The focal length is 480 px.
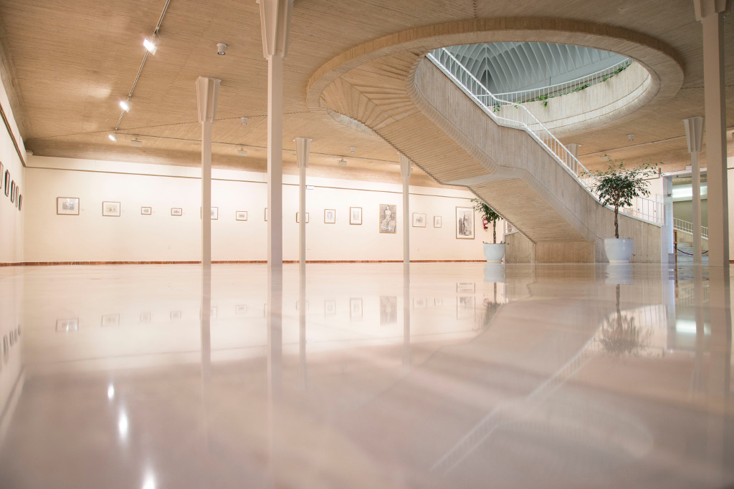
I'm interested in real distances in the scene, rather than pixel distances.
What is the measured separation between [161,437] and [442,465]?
249 millimetres

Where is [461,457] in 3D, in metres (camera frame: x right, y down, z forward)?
(0.08, 0.17, 0.39)

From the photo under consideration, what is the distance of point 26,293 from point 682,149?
966 inches

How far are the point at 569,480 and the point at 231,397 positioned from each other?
1.22 ft

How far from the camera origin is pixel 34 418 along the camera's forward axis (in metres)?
0.48

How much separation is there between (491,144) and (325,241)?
12.8 meters

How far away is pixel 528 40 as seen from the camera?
34.1ft

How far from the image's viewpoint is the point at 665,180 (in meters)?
23.6

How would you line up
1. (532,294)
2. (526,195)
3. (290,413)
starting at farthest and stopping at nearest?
(526,195)
(532,294)
(290,413)

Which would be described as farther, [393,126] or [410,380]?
[393,126]

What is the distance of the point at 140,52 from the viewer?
1135 cm

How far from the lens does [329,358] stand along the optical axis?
816 mm

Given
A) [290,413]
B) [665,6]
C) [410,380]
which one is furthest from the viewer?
[665,6]

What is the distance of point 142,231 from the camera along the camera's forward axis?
20.8 meters

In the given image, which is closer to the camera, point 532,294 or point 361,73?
point 532,294

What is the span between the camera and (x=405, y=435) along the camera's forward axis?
1.43 ft

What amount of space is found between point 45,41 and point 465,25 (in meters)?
9.09

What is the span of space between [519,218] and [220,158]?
1378cm

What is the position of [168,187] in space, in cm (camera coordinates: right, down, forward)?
(-884, -255, 2142)

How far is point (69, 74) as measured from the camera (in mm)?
12523

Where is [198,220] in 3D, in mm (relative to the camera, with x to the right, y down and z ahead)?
(-7657, -1073, 21859)

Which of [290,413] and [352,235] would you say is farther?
[352,235]

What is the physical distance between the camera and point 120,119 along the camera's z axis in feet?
54.7
